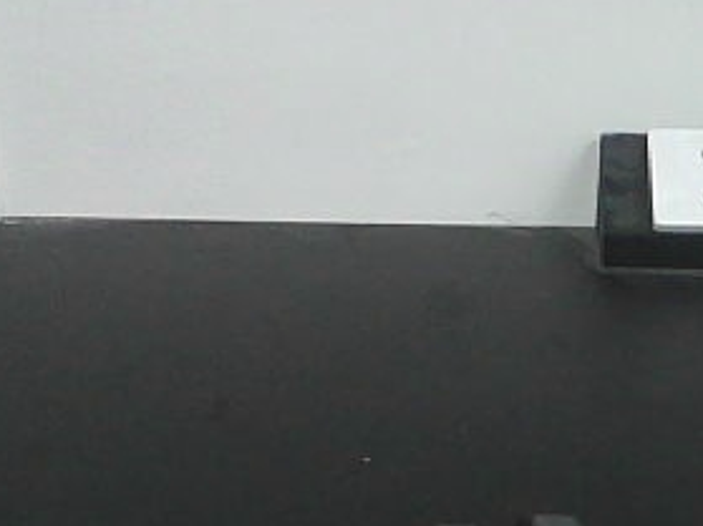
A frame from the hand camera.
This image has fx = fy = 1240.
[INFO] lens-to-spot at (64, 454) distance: 57.3 centimetres
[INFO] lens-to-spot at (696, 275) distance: 76.9 centimetres
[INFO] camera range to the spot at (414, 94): 86.0 centimetres
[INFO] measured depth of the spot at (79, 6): 87.3 centimetres
